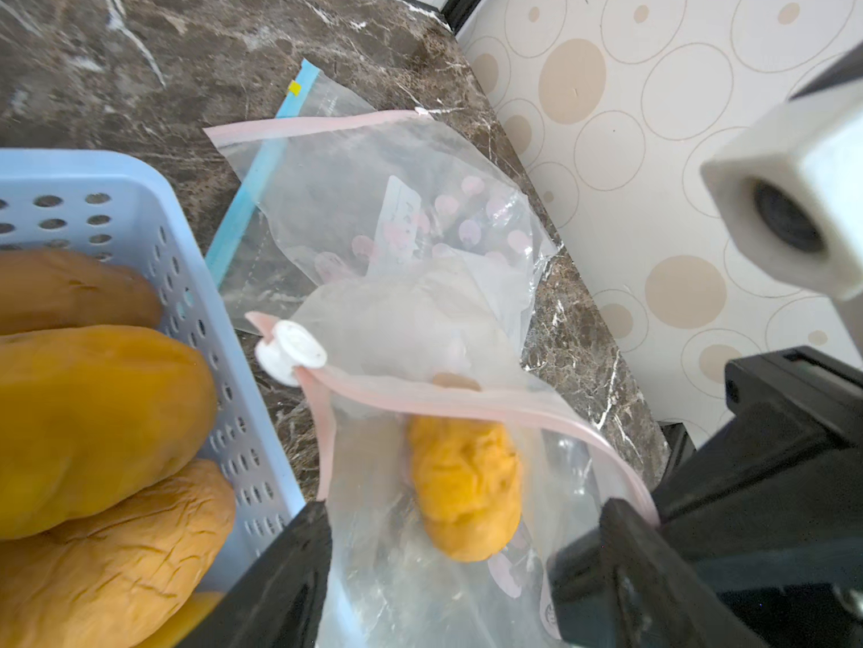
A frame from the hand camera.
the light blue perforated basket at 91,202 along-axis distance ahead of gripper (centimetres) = 10.1
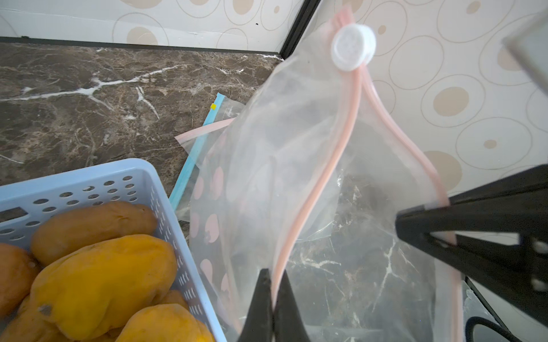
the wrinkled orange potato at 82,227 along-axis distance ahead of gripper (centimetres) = 6.4
